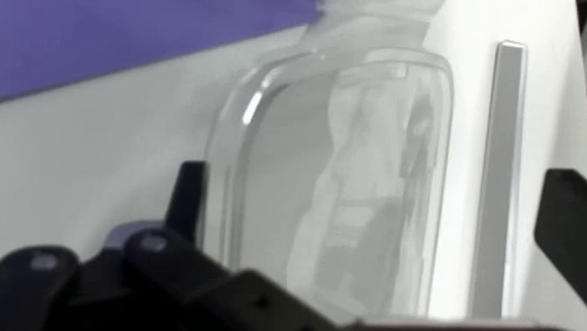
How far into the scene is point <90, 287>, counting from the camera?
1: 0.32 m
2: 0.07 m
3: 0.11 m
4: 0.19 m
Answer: 3
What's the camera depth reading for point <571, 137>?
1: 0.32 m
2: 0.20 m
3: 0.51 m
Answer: 3
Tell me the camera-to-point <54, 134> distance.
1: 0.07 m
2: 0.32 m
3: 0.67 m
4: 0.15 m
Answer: 4
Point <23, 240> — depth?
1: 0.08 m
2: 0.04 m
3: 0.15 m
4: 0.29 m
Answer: 3
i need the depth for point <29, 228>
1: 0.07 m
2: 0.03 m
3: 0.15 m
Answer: 3
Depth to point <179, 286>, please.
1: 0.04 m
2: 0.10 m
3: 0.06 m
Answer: 2
